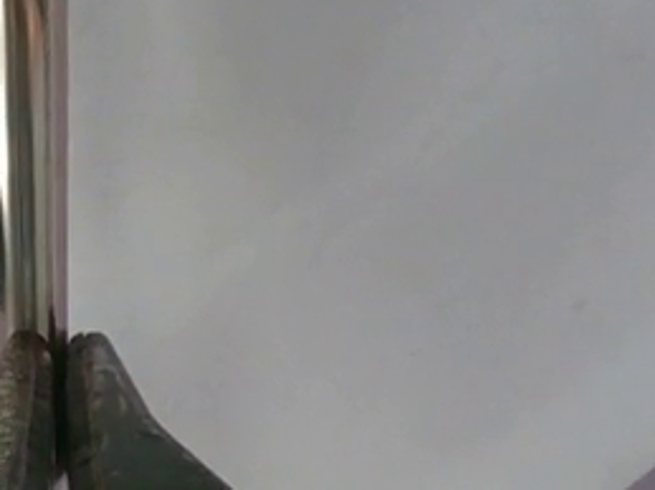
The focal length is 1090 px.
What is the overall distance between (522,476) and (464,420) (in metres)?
0.047

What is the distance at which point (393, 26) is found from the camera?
1.144 feet

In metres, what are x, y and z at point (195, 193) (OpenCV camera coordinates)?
(-0.041, -0.016, 0.332)

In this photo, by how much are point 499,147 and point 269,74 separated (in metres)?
0.097

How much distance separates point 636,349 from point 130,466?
39.9cm

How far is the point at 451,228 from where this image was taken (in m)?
0.393

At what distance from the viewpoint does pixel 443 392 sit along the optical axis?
1.383ft

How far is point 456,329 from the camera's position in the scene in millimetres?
413

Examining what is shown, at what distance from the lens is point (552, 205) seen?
0.415 metres

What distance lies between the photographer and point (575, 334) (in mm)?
447

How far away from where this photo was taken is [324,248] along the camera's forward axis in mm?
367

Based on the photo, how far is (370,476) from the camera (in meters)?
0.419

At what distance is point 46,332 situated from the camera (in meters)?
0.136

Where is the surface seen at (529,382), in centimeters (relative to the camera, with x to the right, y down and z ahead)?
(7.3, 5.2, 44.5)

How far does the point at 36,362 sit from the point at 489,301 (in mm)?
307

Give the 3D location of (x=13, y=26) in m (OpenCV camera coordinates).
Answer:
(-0.035, -0.025, 0.119)
